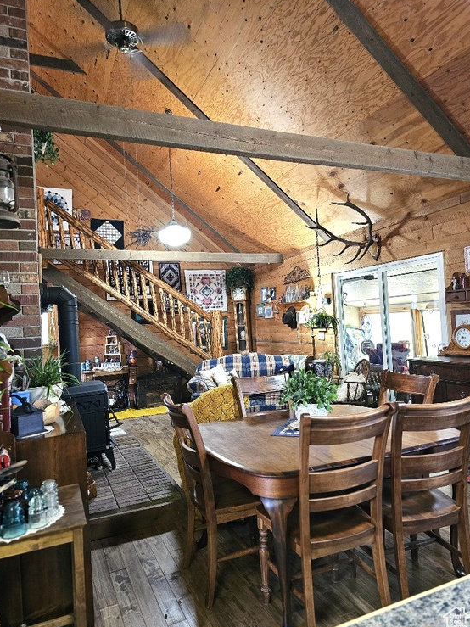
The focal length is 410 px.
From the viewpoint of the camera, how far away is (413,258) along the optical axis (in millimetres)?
5124

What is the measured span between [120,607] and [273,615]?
0.80 m

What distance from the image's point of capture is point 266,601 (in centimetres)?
213

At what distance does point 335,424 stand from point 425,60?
10.7ft

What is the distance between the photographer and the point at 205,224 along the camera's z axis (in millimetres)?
8483

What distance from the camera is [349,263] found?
20.4 ft

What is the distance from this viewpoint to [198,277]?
9.00 meters

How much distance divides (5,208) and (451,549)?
297cm

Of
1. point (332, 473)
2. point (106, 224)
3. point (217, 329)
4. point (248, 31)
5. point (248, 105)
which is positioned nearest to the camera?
point (332, 473)

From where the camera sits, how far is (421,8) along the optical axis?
3.07 meters

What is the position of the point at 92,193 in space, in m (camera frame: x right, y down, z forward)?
(-2.78, -2.33, 8.04)

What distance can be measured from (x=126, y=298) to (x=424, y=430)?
5407 millimetres

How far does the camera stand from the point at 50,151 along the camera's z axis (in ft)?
12.3

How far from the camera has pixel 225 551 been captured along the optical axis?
106 inches

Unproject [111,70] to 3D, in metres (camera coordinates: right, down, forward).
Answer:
(-1.68, -3.29, 5.61)

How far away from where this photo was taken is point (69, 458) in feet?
6.76

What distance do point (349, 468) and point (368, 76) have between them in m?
3.51

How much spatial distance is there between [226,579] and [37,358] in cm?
170

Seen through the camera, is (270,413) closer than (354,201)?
Yes

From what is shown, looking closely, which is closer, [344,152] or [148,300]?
[344,152]

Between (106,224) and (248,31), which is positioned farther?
(106,224)

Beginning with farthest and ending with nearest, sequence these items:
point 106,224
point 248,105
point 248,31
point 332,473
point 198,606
1. point 106,224
2. point 248,105
3. point 248,31
4. point 198,606
5. point 332,473

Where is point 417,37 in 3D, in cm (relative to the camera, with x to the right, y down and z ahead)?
(144, -217, 327)
